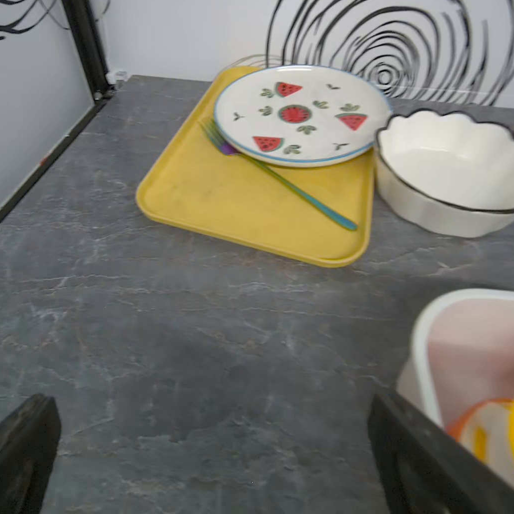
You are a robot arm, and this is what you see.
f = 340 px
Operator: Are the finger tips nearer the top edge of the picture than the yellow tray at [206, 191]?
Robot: No.
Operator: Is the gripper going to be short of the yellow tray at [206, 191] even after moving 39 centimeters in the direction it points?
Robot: no
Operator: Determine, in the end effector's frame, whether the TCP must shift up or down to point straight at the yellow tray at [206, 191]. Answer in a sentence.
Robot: In the tool frame, the vertical direction toward the yellow tray at [206, 191] is down.
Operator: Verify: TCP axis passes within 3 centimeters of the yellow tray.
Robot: no
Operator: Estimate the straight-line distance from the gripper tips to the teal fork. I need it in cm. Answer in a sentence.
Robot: The distance from the fingertips to the teal fork is 34.8 centimeters.
